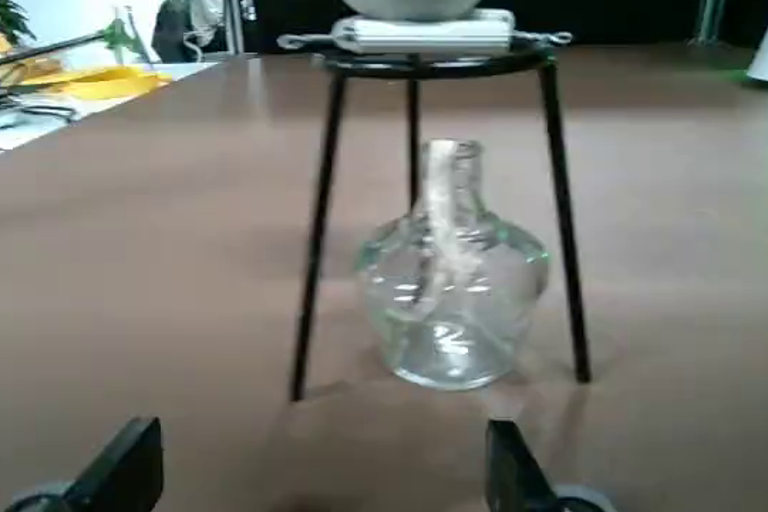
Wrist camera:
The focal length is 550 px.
[request] Estimate the gripper-frame move that brings the fingertips to the tripod located at (558, 169).
[a] 8.0cm left, 7.3cm up, 5.4cm forward
[b] 8.0cm right, 7.3cm down, 5.4cm forward
[c] 8.0cm left, 7.3cm down, 5.4cm forward
[d] 8.0cm right, 7.3cm up, 5.4cm forward
[reply] [d] 8.0cm right, 7.3cm up, 5.4cm forward
